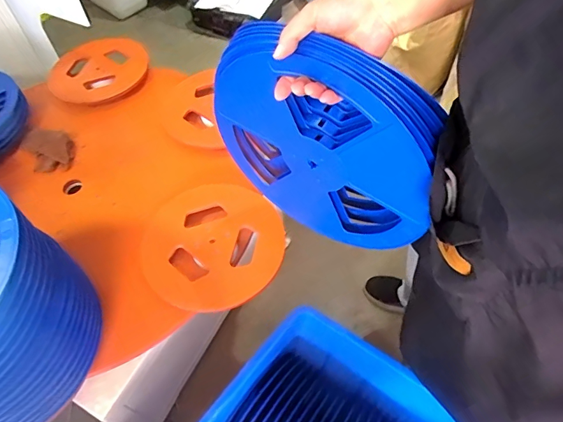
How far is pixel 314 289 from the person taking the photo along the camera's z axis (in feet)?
4.198

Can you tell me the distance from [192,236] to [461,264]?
0.516 m

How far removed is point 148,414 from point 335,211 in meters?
0.656

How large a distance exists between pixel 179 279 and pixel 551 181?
62.8 centimetres

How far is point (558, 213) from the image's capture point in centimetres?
22.7

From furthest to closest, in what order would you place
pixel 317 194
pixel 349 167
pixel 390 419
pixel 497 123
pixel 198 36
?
1. pixel 198 36
2. pixel 390 419
3. pixel 317 194
4. pixel 349 167
5. pixel 497 123

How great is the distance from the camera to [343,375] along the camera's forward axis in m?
0.928

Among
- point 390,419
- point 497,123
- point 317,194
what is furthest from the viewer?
point 390,419

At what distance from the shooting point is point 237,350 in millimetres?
1212

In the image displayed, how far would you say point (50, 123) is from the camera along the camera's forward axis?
101.6 centimetres

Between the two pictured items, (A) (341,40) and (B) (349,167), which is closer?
(A) (341,40)

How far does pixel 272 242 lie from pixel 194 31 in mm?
1677

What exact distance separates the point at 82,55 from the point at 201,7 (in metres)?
1.040

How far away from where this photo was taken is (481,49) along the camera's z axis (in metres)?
0.287

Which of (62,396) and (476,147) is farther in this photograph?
(62,396)

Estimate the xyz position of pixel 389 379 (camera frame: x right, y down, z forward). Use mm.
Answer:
(213, 336, 852)

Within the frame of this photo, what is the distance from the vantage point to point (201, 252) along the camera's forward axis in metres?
0.784

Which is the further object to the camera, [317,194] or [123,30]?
[123,30]

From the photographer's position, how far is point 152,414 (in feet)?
3.045

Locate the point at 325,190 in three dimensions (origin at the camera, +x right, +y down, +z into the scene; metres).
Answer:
(0.060, -0.029, 0.588)

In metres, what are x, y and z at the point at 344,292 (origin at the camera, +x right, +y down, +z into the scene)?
(0.191, 0.251, 1.300)

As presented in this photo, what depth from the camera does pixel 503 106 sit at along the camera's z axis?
0.282m

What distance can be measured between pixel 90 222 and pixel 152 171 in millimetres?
173
